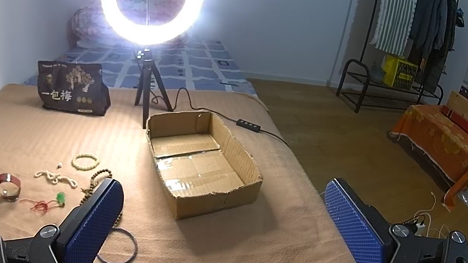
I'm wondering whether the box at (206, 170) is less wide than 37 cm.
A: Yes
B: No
A
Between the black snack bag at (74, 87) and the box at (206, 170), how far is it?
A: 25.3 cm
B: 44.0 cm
B
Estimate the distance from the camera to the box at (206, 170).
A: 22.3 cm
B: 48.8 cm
B
